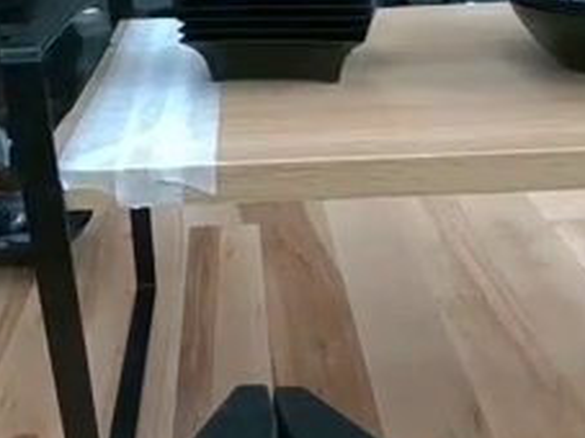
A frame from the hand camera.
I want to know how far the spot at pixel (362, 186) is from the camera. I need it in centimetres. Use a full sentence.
In camera coordinates, the spot at pixel (362, 186) has a depth of 22.8 centimetres.
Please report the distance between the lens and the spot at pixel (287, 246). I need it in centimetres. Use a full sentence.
The distance between the lens and the spot at pixel (287, 246) is 51.3 centimetres.
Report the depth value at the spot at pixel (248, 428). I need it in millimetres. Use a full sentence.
In this image, the depth of the spot at pixel (248, 428) is roughly 89 millimetres.
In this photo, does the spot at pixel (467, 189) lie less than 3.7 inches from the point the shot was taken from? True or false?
false
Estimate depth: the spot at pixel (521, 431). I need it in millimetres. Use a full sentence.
In camera coordinates, the spot at pixel (521, 431) has a depth of 355 millimetres.
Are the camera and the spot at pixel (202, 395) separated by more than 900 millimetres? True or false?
false
